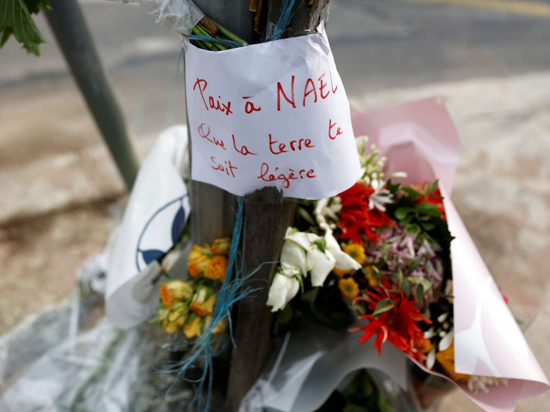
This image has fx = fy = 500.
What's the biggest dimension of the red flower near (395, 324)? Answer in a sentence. I make the red flower near (395, 324) about 4.7 inches.
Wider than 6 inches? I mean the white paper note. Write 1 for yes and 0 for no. 1
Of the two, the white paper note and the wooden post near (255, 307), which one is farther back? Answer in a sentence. The wooden post is the farther one.
